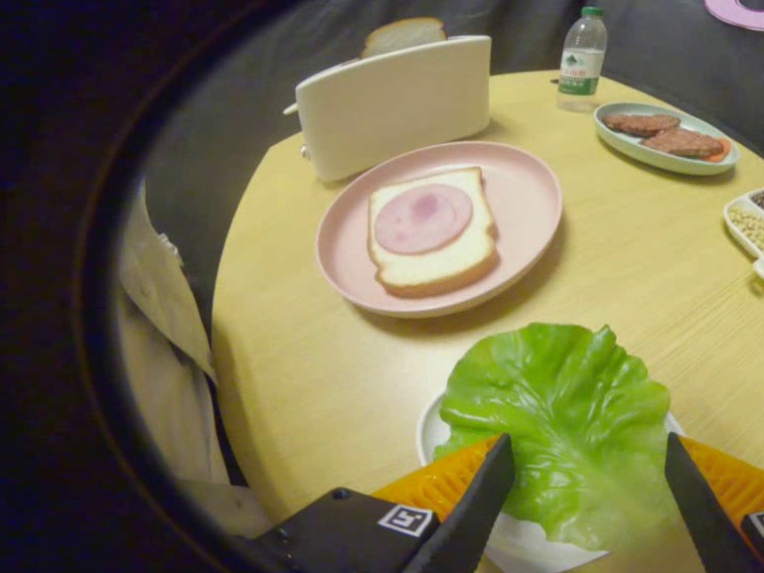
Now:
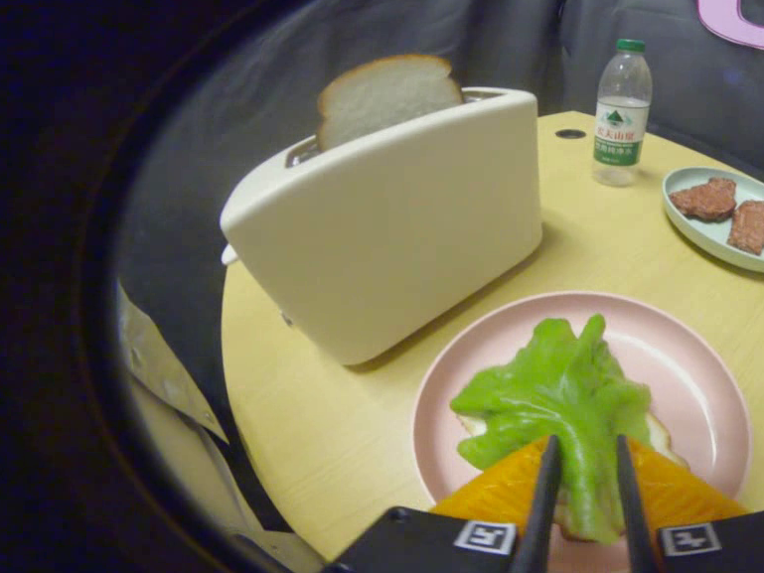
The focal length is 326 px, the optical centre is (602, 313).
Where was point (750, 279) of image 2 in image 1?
[648, 172]
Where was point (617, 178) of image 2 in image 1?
[577, 107]
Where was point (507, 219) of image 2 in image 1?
[456, 108]
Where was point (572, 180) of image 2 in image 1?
[537, 104]
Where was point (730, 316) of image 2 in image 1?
[612, 191]
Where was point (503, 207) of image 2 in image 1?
[454, 98]
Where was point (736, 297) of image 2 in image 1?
[626, 182]
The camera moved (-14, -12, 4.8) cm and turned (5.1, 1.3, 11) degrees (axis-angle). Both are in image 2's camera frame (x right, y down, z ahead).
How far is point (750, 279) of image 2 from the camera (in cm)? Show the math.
Same point in image 1: (648, 172)
Lens distortion: too large to triangulate
Depth by eye ≈ 31.2 cm
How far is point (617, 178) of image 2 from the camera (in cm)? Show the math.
Same point in image 1: (577, 107)
Lens distortion: too large to triangulate
Depth by eye ≈ 37.4 cm
